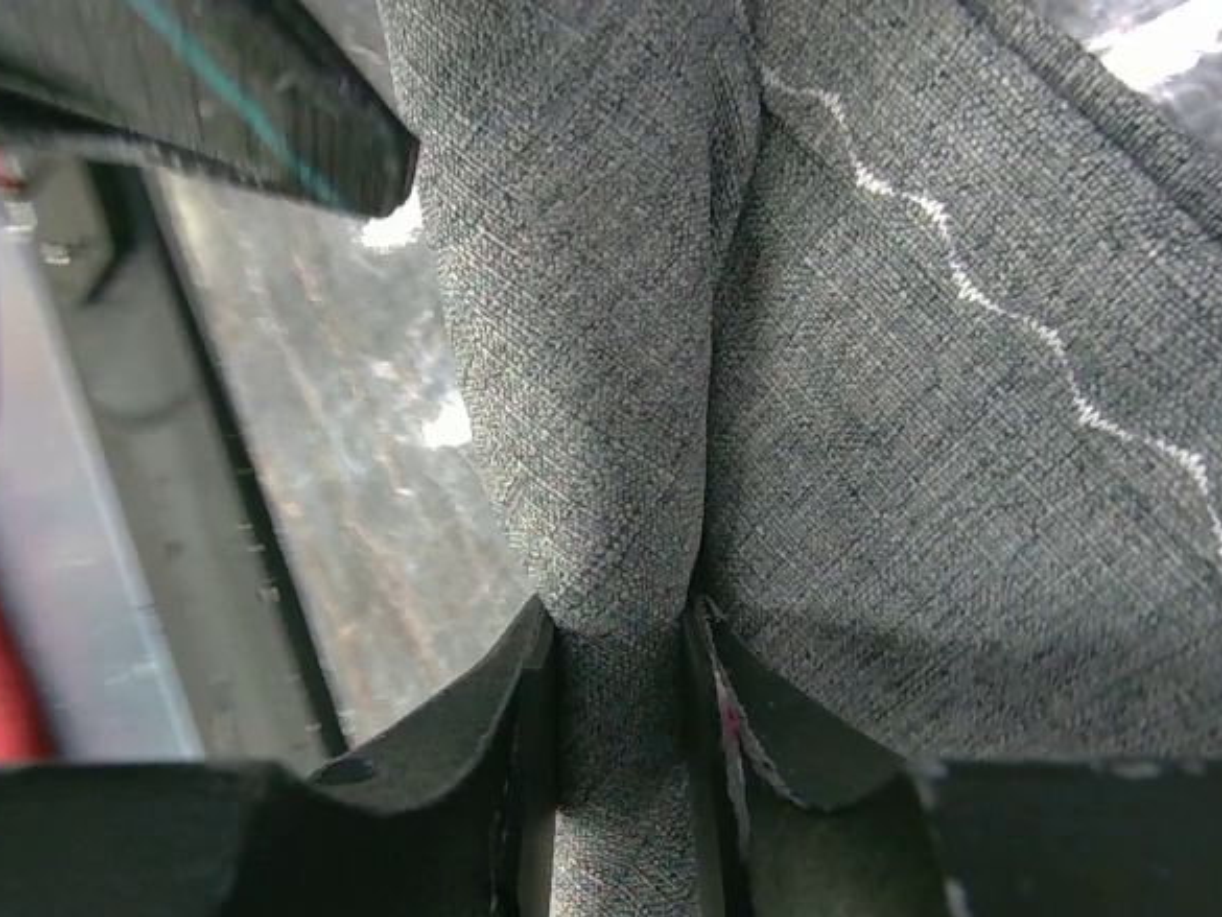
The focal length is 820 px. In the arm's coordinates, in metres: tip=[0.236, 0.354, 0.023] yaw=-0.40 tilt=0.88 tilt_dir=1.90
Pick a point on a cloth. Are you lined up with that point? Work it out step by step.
Cloth: at (863, 328)
Where the gripper would land if it went straight down: (663, 599)
Offset right in the image ≈ 0.038 m
Offset up in the image ≈ 0.052 m
Image right, in the arm's axes = (cos(yaw), sin(yaw)) = (cos(-0.40), sin(-0.40)) = (0.921, -0.389)
Image up, in the arm's axes = (-sin(yaw), cos(yaw)) = (0.389, 0.921)
Move = offset right · image right + offset up · image up = 0.038 · (0.921, -0.389) + 0.052 · (0.389, 0.921) = (0.055, 0.033) m
New position = tip + move = (0.236, 0.354) + (0.055, 0.033) = (0.291, 0.387) m
Length of the move = √(0.055² + 0.033²) = 0.064 m
Lined up (within 0.02 m)? 0.064 ≥ 0.02, so no
